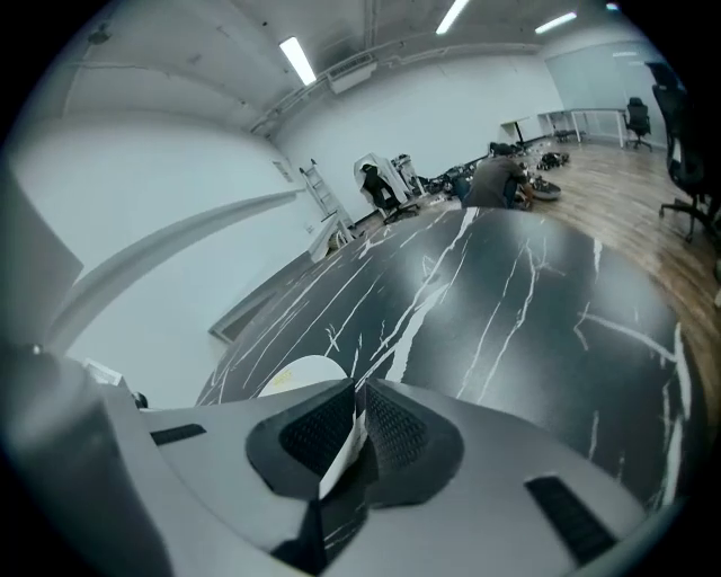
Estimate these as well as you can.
The depth gap between the point at (x=216, y=228) and the farther point at (x=416, y=195) is 180.5 centimetres.
The depth gap between the point at (x=457, y=260) and the farther point at (x=385, y=151) is 302.9 centimetres.
The depth gap between the point at (x=402, y=365) and the farther point at (x=296, y=263) is 52.9 centimetres.
distance from the point at (x=385, y=151) to the point at (x=457, y=260) is roughly 439.6 centimetres
